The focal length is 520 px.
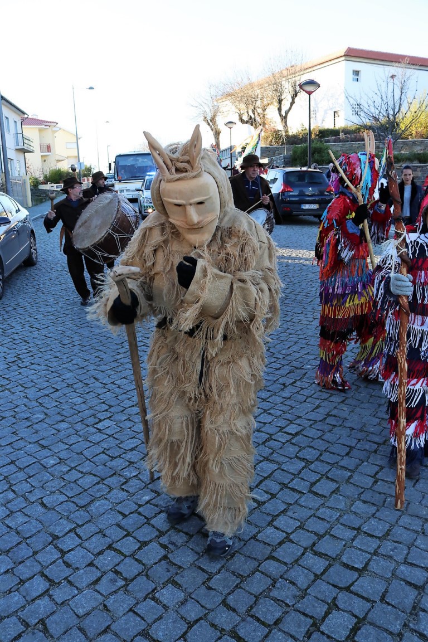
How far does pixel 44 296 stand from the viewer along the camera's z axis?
8.25 metres

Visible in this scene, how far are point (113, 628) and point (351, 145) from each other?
98.6 ft

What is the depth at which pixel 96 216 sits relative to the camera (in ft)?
18.6

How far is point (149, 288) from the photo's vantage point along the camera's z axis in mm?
2660

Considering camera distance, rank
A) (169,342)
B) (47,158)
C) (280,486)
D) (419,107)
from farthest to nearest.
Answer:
(47,158) → (419,107) → (280,486) → (169,342)

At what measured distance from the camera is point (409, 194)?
232 inches

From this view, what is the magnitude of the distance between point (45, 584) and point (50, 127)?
65.8 m

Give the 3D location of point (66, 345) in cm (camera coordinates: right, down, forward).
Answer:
(-172, 29, 600)

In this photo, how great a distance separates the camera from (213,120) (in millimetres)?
38031

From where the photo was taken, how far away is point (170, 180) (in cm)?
233

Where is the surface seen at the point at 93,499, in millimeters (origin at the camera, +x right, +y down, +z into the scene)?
(-739, 1096, 3180)

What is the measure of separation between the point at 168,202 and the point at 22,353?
402cm

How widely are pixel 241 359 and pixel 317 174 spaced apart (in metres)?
13.2

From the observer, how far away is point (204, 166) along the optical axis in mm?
2400

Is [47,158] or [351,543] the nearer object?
[351,543]

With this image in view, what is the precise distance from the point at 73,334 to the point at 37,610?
14.1 feet

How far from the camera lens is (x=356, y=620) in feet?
7.43

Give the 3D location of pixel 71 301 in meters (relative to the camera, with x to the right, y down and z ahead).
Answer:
(-2.19, -0.30, 7.95)

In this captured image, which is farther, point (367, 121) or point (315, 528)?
point (367, 121)

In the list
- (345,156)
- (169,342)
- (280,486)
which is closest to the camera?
(169,342)

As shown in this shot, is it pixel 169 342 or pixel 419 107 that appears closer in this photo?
pixel 169 342

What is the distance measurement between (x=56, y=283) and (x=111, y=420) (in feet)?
18.3

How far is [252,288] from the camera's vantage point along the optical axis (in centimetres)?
232
